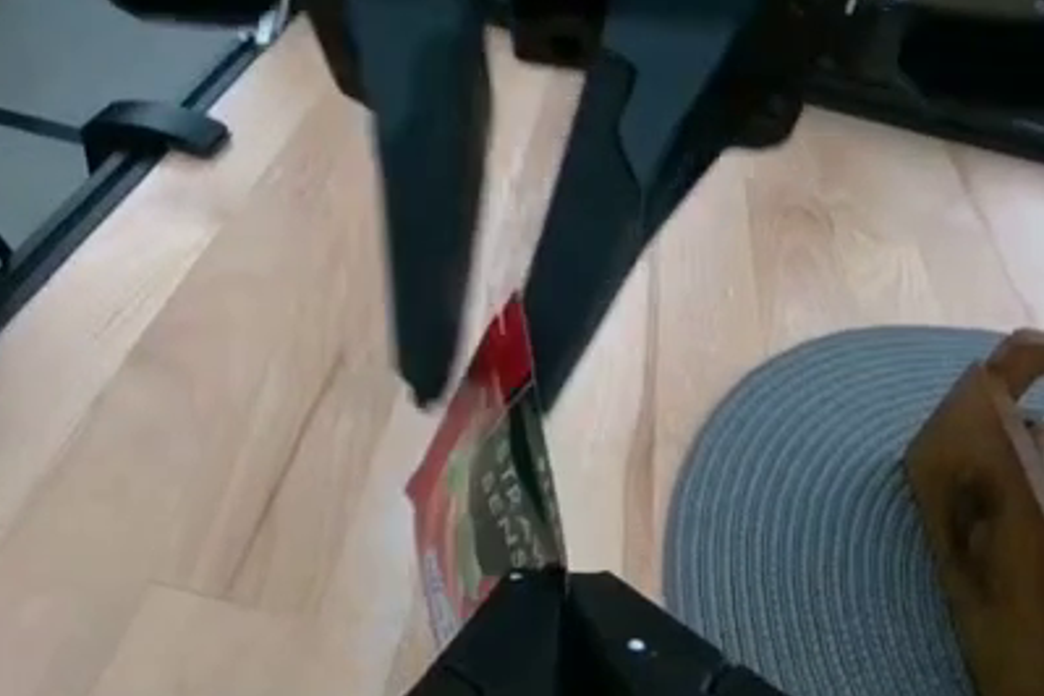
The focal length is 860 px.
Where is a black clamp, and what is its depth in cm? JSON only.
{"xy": [134, 126], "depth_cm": 38.4}
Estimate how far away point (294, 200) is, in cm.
37.9
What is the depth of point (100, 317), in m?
0.30
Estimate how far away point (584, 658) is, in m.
0.09
